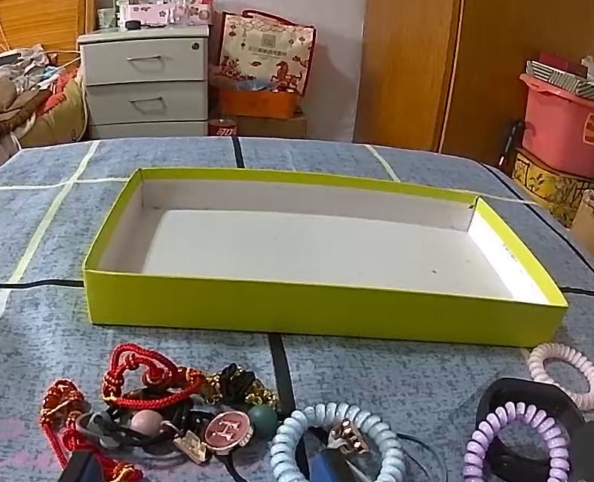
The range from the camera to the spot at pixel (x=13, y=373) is 19 cm.
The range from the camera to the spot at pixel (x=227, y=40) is 160 cm.
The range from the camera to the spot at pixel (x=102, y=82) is 130 cm.
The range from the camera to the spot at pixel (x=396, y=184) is 36 cm.
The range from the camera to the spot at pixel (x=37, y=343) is 21 cm.
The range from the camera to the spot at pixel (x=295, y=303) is 22 cm.
